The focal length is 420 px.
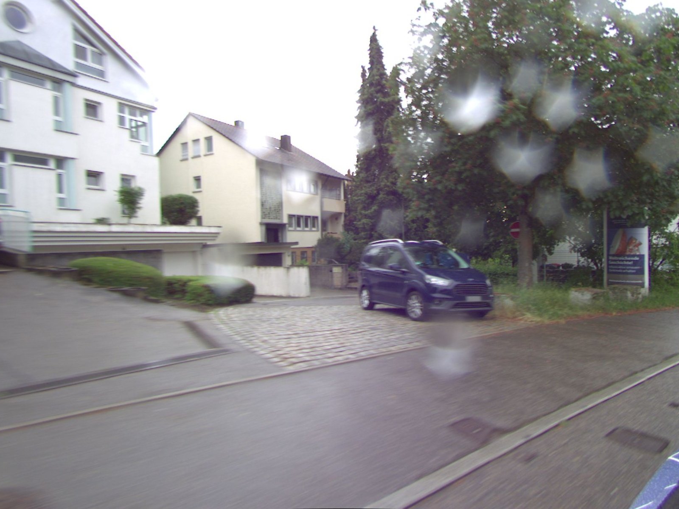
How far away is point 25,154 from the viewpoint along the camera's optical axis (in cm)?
1497

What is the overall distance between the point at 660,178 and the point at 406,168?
20.0 ft

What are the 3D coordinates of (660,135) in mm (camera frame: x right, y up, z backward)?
(6892, 2464, -8947)

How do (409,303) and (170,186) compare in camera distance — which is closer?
(409,303)

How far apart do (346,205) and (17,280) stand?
29897mm

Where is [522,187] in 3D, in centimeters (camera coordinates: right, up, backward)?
(438, 154, -999)

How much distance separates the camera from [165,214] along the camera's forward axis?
22.0 m

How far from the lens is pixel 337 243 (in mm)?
26508

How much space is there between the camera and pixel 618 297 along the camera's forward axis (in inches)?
409

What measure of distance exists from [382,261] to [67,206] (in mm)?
12507

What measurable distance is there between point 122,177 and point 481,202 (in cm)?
1681

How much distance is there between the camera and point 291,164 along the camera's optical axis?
2869 centimetres

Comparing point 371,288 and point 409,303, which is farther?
point 371,288

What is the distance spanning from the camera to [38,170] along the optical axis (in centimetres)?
1468

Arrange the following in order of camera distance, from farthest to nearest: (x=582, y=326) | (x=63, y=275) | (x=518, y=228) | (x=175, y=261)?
(x=175, y=261), (x=518, y=228), (x=63, y=275), (x=582, y=326)

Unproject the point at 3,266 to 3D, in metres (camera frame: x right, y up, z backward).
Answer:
(-7.40, -0.26, -9.36)

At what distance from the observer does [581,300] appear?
10.00 m

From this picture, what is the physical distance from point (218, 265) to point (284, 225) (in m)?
8.88

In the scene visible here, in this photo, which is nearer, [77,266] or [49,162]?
[77,266]

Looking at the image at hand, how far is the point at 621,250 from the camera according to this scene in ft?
43.8

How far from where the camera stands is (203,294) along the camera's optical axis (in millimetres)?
10449

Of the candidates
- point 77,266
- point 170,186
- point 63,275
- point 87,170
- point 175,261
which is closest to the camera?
point 63,275

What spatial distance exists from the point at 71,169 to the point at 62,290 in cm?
968
